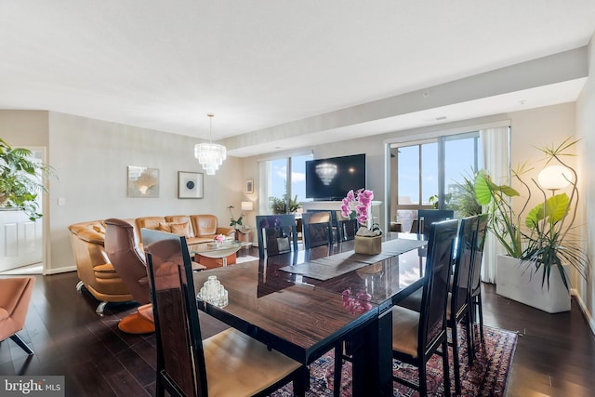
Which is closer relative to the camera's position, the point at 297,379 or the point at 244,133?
the point at 297,379

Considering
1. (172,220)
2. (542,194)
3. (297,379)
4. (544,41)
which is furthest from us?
(172,220)

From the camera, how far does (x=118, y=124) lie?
526 cm

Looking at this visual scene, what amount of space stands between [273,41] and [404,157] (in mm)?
3489

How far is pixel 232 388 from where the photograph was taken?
1.02 meters

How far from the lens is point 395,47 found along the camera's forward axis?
8.61 feet

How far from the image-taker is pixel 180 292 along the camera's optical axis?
3.11 feet

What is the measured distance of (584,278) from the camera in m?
2.85

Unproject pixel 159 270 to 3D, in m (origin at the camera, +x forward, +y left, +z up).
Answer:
(1.08, 0.54, -0.28)

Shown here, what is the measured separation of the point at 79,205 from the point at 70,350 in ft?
11.3

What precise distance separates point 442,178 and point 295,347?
4.25 meters

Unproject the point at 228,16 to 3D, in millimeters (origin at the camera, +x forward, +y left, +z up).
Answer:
(2182, 546, 1437)

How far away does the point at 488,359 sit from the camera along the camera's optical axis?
2.01 m

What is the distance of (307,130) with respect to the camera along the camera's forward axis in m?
4.93

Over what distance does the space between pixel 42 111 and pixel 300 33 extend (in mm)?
4588

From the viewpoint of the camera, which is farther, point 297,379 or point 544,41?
point 544,41

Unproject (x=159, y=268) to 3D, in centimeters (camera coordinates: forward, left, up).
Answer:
(108, 54, -27)

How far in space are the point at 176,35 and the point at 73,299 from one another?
324 centimetres

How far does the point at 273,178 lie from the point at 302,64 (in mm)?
4143

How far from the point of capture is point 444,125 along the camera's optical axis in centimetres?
420

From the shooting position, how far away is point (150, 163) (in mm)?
5723

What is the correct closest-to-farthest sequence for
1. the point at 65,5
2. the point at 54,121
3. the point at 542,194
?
the point at 65,5 → the point at 542,194 → the point at 54,121

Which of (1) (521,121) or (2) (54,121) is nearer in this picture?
(1) (521,121)
